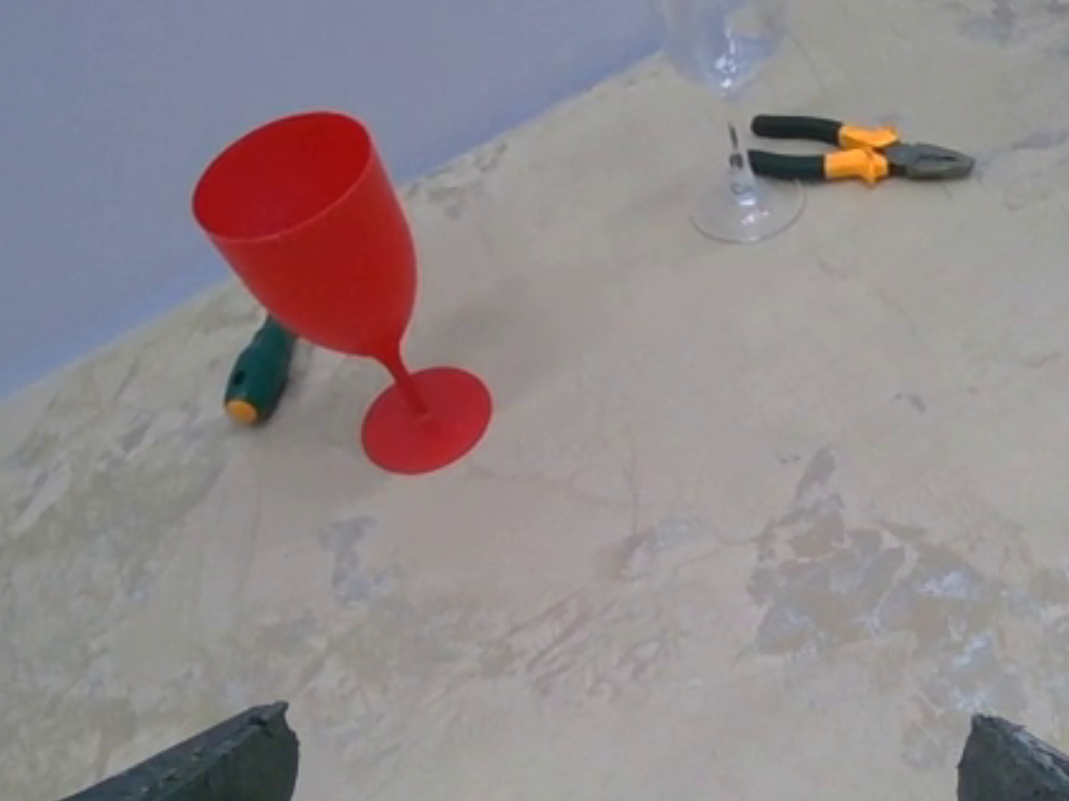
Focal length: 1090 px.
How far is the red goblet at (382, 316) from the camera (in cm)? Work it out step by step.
Real size ≈ 18.3 cm
Endpoints: (251, 133), (475, 445)
Size in pixels = √((475 - 251)² + (445 - 133)²) = 384 px
Distance = focal length × real size / size in pixels = 1090 × 18.3 / 384 = 51.9 cm
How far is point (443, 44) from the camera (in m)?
0.688
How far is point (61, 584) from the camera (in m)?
0.575
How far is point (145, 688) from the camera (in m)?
0.527
